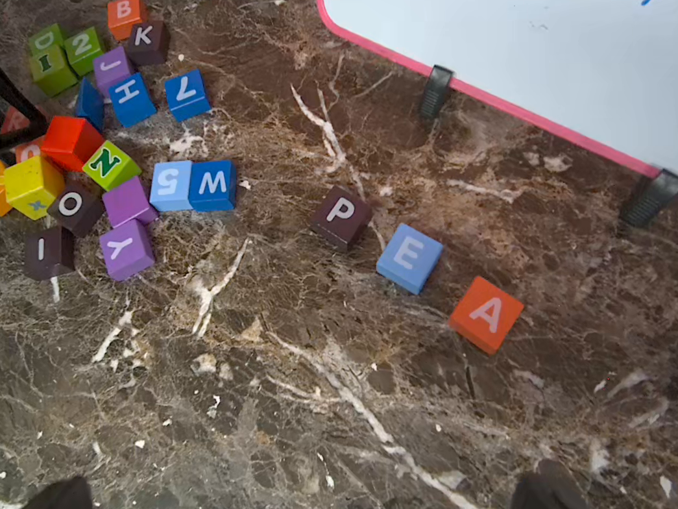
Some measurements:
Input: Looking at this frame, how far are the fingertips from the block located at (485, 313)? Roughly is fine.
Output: 0.19 m
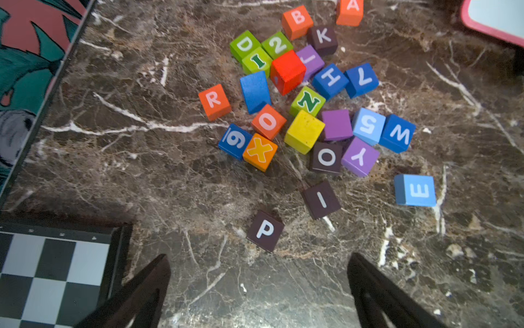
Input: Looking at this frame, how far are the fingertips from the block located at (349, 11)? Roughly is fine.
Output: 0.29 m
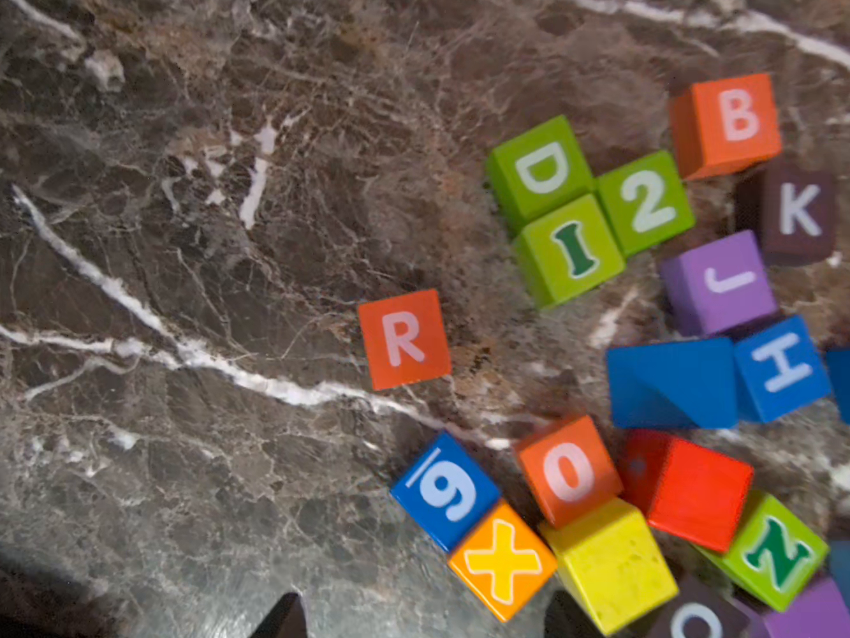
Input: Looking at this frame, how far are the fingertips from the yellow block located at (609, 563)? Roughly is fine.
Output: 0.08 m
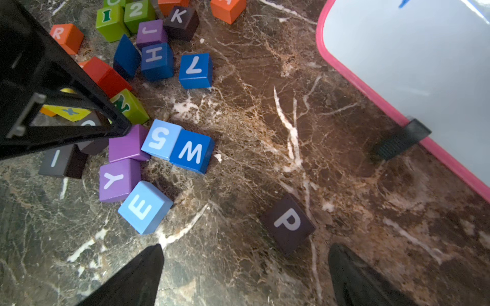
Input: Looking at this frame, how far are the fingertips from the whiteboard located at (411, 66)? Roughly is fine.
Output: 0.16 m
